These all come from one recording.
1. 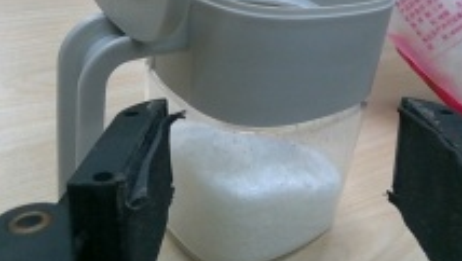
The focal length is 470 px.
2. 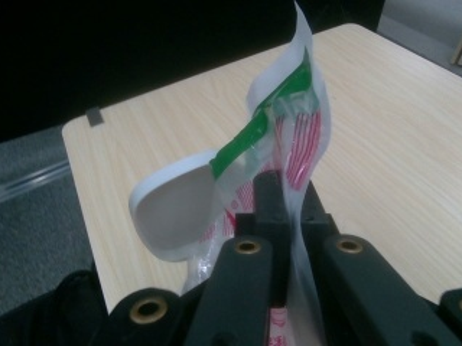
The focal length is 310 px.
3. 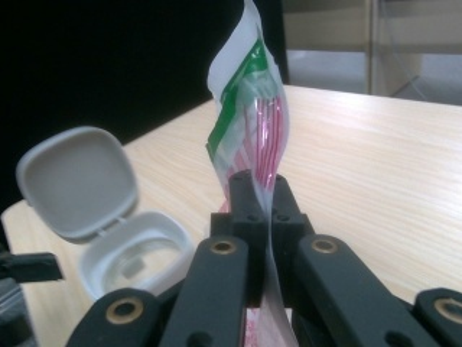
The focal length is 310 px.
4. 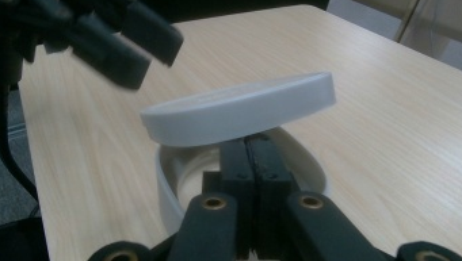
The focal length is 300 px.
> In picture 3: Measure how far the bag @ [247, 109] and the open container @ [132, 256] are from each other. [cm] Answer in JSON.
{"answer_cm": 17.7}
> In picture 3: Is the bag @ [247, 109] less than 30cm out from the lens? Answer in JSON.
{"answer": true}
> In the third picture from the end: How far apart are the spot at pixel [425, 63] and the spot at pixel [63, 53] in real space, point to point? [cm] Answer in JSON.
{"answer_cm": 97.0}
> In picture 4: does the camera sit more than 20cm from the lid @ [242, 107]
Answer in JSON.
{"answer": false}
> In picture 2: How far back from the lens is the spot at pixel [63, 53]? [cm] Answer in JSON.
{"answer_cm": 97.2}
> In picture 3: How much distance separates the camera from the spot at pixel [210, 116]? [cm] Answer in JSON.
{"answer_cm": 64.7}
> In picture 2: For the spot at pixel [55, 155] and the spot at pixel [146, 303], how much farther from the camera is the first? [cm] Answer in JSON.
{"answer_cm": 129.0}
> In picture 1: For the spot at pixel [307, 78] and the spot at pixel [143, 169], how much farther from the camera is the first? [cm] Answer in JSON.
{"answer_cm": 5.4}
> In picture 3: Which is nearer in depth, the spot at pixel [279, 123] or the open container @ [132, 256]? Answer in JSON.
{"answer": "spot at pixel [279, 123]"}
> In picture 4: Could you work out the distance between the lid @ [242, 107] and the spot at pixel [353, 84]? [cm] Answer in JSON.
{"answer_cm": 35.8}
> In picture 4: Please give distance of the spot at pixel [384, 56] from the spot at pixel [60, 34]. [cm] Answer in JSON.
{"answer_cm": 49.3}
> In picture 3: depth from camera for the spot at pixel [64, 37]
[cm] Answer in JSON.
{"answer_cm": 87.8}
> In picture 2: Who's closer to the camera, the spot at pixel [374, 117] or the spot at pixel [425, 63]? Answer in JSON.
{"answer": "spot at pixel [374, 117]"}
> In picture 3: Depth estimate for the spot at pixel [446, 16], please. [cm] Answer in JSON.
{"answer_cm": 136.3}
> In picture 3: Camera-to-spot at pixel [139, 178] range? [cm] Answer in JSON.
{"answer_cm": 50.7}
